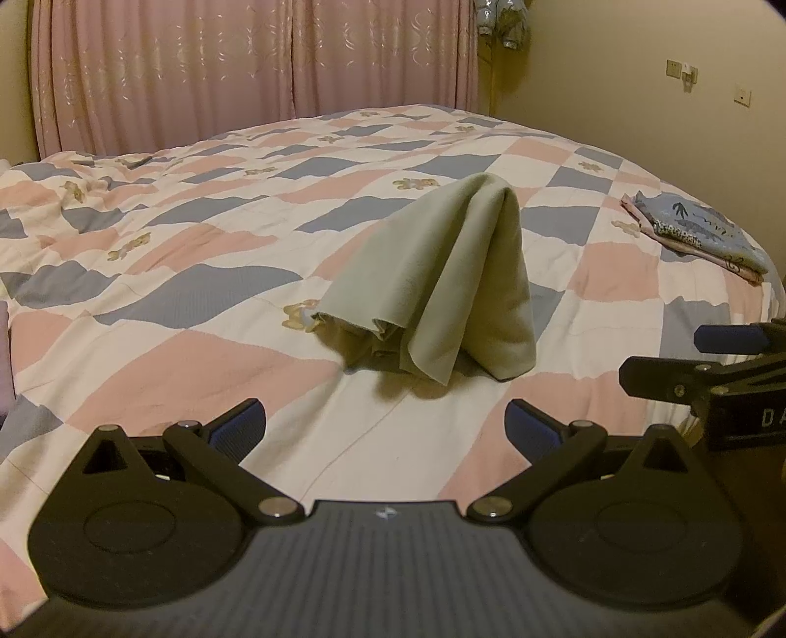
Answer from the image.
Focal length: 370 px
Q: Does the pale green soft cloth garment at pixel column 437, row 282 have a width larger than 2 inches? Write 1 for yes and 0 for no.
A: 1
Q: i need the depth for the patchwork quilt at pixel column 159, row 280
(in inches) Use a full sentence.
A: Seen from the camera, the patchwork quilt at pixel column 159, row 280 lies at a depth of 14.2 inches.
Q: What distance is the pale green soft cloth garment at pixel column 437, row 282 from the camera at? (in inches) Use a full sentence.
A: The pale green soft cloth garment at pixel column 437, row 282 has a depth from the camera of 9.2 inches.
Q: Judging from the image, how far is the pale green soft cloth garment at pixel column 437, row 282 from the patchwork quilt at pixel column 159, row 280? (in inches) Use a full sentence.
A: As the crow flies, the pale green soft cloth garment at pixel column 437, row 282 to the patchwork quilt at pixel column 159, row 280 is 12.5 inches.
